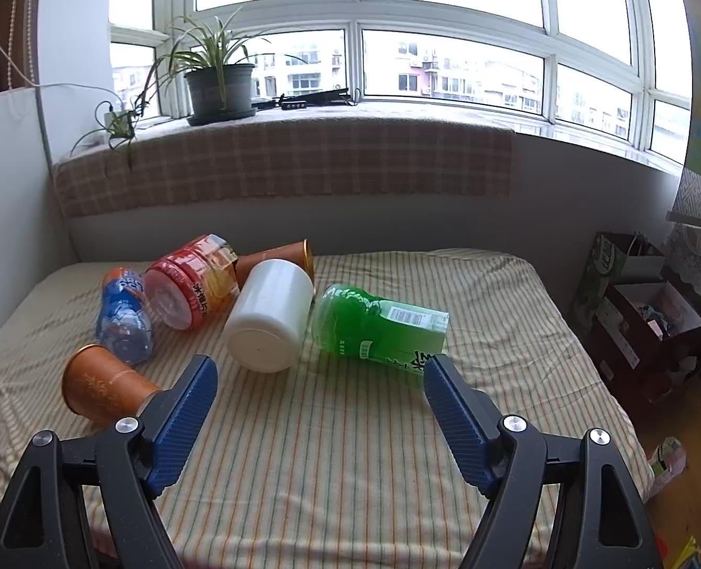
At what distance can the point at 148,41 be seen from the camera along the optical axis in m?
0.74

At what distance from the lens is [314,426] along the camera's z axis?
24.7 cm

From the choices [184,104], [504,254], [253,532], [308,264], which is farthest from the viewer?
[184,104]

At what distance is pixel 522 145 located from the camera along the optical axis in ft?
1.61

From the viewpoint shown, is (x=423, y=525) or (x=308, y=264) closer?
(x=423, y=525)

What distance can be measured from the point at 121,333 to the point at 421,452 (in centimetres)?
28.9

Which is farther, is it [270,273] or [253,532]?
[270,273]

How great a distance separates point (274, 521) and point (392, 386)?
0.15 meters

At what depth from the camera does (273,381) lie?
285 millimetres

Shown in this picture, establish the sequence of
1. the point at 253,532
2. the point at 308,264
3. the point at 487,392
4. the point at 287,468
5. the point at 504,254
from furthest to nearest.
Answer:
the point at 504,254 → the point at 308,264 → the point at 487,392 → the point at 287,468 → the point at 253,532

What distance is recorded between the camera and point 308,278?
12.96 inches

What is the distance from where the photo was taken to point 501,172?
51.5 cm

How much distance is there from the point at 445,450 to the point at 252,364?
0.18 meters

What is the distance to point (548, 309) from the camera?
0.37 metres

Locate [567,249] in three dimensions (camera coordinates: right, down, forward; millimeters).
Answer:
(495, -73, 615)

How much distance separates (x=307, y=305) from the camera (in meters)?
0.31

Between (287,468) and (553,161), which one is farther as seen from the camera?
(553,161)

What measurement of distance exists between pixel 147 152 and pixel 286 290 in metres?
0.42

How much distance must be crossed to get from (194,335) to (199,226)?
0.29m

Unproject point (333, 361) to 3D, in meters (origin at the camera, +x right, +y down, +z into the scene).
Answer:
(-0.016, 0.074, 0.306)

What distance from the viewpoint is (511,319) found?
0.35 metres

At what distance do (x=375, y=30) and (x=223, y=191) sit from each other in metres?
0.97

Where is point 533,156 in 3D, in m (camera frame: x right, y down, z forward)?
(0.347, -0.233, 0.503)
